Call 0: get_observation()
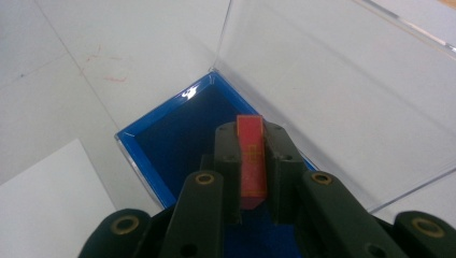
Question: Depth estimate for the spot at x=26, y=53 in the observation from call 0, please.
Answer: ~8.4 inches.

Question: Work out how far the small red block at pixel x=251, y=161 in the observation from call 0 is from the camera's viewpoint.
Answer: ~3.6 inches.

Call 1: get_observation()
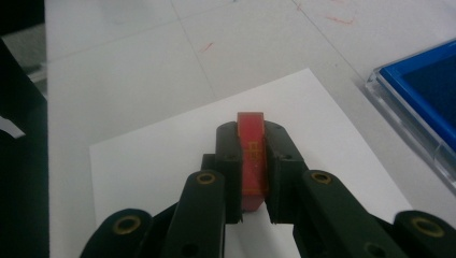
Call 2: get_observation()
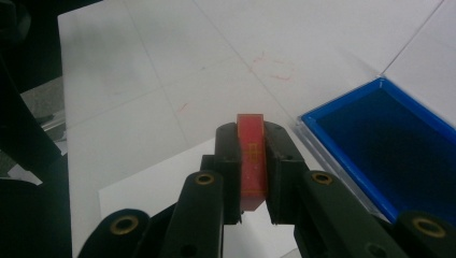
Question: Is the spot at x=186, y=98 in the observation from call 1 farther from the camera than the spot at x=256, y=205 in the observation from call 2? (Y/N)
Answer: Y.

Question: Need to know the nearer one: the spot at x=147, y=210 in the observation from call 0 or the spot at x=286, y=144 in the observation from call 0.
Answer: The spot at x=286, y=144 in the observation from call 0.

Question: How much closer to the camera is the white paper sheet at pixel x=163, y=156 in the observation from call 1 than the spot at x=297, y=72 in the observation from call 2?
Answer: 4.0 inches.

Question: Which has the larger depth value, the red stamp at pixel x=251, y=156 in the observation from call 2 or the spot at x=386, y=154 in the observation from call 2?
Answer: The spot at x=386, y=154 in the observation from call 2.

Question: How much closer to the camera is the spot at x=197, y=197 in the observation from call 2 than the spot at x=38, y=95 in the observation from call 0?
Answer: 5.1 inches.

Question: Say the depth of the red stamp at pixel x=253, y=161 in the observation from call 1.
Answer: ~3.5 inches.

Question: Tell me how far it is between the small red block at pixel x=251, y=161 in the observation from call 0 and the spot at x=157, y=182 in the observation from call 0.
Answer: ~2.9 inches.

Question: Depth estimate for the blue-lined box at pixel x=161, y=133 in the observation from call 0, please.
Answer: ~6.1 inches.

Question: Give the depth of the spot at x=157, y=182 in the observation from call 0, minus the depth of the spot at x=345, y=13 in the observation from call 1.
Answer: -1.6 inches.

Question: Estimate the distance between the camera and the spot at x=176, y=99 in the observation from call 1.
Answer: ~6.0 inches.

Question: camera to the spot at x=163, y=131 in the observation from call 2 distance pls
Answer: ~8.6 inches.

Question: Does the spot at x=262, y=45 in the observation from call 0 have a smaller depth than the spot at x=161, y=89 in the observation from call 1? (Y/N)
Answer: N.

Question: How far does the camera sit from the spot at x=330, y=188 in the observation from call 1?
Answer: ~2.6 inches.

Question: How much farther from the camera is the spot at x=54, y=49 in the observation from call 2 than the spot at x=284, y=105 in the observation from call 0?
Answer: 34.0 inches.

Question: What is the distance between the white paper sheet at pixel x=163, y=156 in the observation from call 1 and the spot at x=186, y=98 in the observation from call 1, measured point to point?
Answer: ~1.6 inches.

